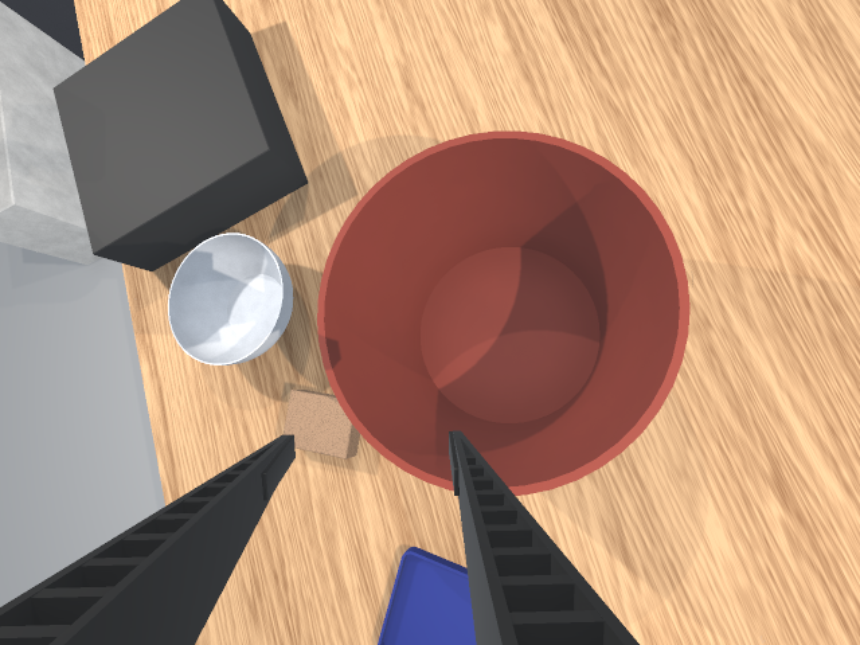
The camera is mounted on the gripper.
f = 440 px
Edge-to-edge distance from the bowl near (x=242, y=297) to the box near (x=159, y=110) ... 36 mm
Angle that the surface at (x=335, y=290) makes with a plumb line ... 4°
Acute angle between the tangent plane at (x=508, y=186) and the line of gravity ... 8°
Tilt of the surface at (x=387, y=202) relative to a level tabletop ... 86°
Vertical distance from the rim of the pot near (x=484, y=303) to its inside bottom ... 133 mm
